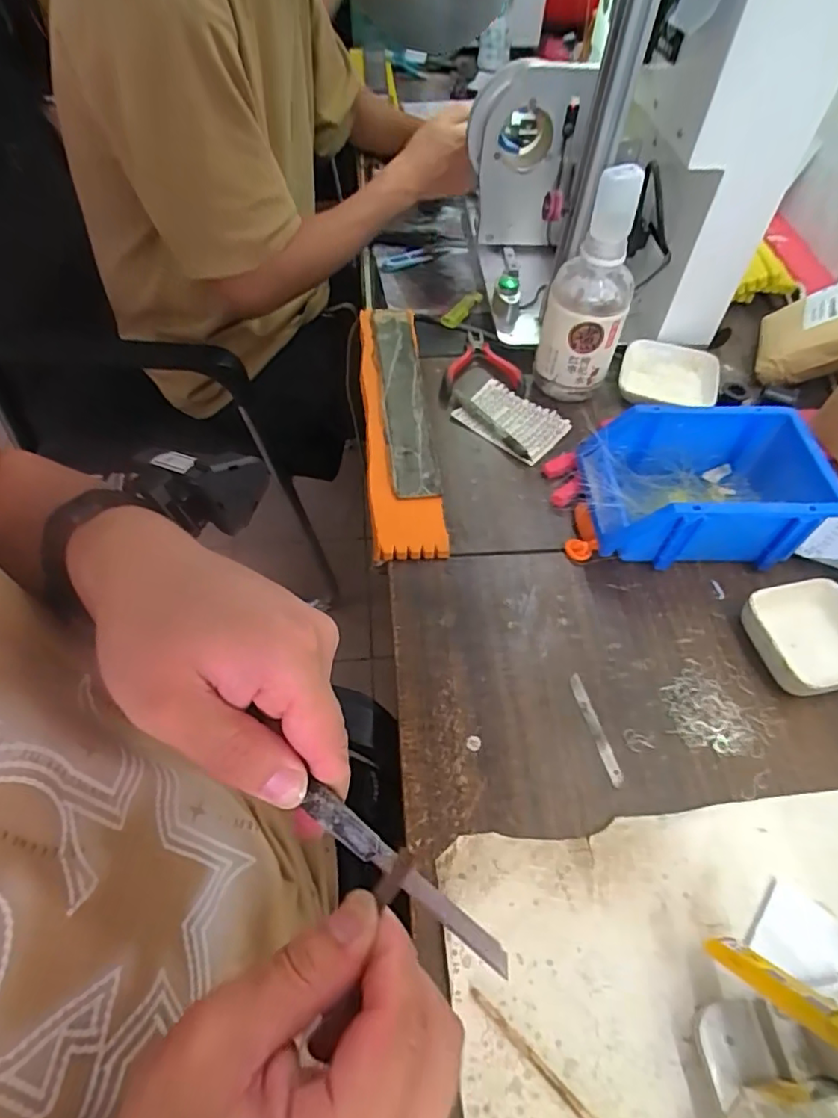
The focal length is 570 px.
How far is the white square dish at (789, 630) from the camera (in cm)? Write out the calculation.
Endpoints: (799, 581), (799, 697)
True size ≈ 8.8 cm
Size in the image = 697 - 581 = 116 px
Distance = focal length × true size / size in the image = 570 × 8.8 / 116 = 43.2 cm
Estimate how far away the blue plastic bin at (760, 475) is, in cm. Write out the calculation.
Endpoints: (582, 483), (837, 483)
True size ≈ 21.9 cm
Size in the image = 837 - 582 = 255 px
Distance = focal length × true size / size in the image = 570 × 21.9 / 255 = 49.0 cm
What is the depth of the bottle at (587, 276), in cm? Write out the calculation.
Endpoints: (635, 163), (556, 400)
True size ≈ 23.5 cm
Size in the image = √((635 - 556)² + (400 - 163)²) = 250 px
Distance = focal length × true size / size in the image = 570 × 23.5 / 250 = 53.6 cm
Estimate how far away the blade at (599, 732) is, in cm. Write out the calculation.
Endpoints: (572, 674), (620, 787)
True size ≈ 8.7 cm
Size in the image = √((620 - 572)² + (787 - 674)²) = 123 px
Distance = focal length × true size / size in the image = 570 × 8.7 / 123 = 40.3 cm
